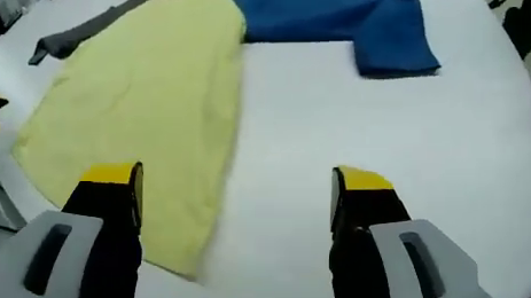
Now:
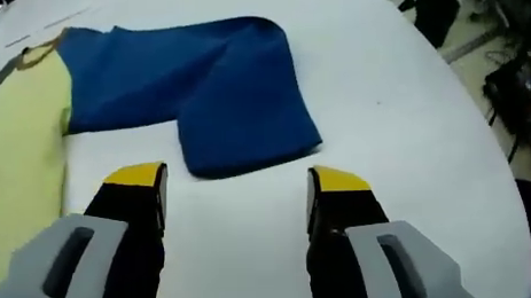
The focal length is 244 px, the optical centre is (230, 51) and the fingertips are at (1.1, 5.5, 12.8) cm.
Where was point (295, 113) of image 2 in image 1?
[425, 48]
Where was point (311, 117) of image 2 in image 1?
[434, 52]
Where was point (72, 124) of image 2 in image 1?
[249, 36]
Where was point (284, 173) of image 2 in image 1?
[419, 83]
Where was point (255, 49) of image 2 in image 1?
[399, 6]
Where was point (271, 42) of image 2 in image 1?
[409, 4]
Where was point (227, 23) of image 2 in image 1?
out of view
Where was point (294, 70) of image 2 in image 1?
[423, 23]
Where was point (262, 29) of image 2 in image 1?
out of view
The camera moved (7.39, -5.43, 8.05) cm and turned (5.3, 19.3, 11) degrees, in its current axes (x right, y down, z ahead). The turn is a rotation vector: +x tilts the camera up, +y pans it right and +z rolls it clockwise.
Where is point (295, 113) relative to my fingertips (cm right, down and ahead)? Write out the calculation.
In image 1: (425, 48)
Lens distortion: too large to triangulate
Estimated depth ≈ 15.7 cm
Right of the camera ≈ 4.4 cm
Down from the camera ≈ 4.2 cm
From the fingertips = (right, down, depth) − fingertips = (4.4, 4.2, 15.7) − (1.1, 5.5, 12.8) = (3.3, -1.3, 2.9) cm
Would the fingertips close on that exact spot? no
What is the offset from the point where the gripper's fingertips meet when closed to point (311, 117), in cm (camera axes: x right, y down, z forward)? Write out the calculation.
In image 1: (434, 52)
Lens distortion: too large to triangulate
Estimated depth ≈ 15.3 cm
Right of the camera ≈ 5.4 cm
Down from the camera ≈ 4.4 cm
From the fingertips = (right, down, depth) − fingertips = (5.4, 4.4, 15.3) − (1.1, 5.5, 12.8) = (4.3, -1.1, 2.5) cm
Would the fingertips close on that exact spot? no
